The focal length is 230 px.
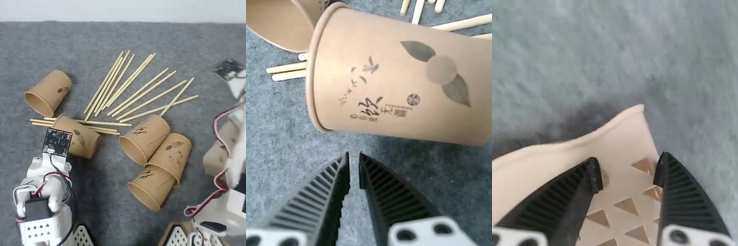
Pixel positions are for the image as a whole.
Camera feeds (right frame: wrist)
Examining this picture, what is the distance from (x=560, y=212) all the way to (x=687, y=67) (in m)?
0.148

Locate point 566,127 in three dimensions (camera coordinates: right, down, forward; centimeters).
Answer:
(-3.8, 0.4, 18.0)

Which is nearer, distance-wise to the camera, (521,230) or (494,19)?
(521,230)

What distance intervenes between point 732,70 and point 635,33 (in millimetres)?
88

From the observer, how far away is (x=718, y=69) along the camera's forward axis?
0.192 m

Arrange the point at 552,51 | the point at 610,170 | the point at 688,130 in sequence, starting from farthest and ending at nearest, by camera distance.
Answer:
the point at 688,130, the point at 552,51, the point at 610,170

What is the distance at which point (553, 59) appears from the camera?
0.165m

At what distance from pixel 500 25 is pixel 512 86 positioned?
0.040 metres

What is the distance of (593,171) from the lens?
12.3 centimetres

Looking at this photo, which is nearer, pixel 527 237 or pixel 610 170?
pixel 527 237

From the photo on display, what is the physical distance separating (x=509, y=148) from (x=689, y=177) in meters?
0.132

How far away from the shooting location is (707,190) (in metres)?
0.225

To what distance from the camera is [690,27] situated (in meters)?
0.180

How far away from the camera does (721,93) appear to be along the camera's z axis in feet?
0.652

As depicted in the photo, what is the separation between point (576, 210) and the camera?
0.330 feet

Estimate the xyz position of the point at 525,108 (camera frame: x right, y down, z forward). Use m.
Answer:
(-0.066, -0.011, 0.169)

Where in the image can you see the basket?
[559,159]

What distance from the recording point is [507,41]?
155 millimetres
